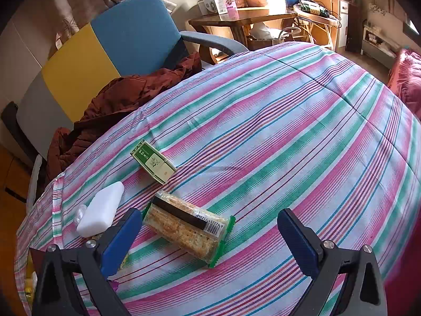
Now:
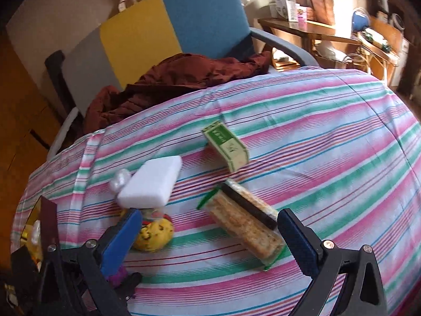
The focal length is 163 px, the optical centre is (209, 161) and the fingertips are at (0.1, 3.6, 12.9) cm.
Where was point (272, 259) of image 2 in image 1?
[211, 257]
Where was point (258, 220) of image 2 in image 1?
[187, 223]
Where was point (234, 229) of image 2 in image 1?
[170, 235]
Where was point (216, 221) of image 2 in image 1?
[156, 231]
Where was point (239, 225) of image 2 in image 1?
[172, 231]
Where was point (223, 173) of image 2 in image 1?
[157, 186]
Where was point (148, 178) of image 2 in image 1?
[95, 208]
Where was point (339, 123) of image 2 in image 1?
[267, 101]
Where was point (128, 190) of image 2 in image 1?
[82, 223]
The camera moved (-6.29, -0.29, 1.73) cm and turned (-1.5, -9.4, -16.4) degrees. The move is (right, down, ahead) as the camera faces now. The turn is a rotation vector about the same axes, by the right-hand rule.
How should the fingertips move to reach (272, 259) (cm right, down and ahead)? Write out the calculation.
Match in image 1: (211, 257)
Lens distortion: too large to triangulate
Depth ≈ 12.9 cm
Right of the camera ≈ 6.1 cm
Down from the camera ≈ 9.6 cm
Offset = (right, down, depth) − fingertips = (6.1, 9.6, 12.9) − (0.1, 3.6, 12.9) = (6.0, 6.0, 0.0) cm
Would the fingertips close on that exact spot? no
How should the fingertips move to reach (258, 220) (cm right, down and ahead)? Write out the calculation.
Match in image 1: (187, 223)
Lens distortion: too large to triangulate
Depth ≈ 15.2 cm
Right of the camera ≈ 5.0 cm
Down from the camera ≈ 6.0 cm
Offset = (right, down, depth) − fingertips = (5.0, 6.0, 15.2) − (0.1, 3.6, 12.9) = (4.9, 2.4, 2.3) cm
Would the fingertips close on that exact spot? no
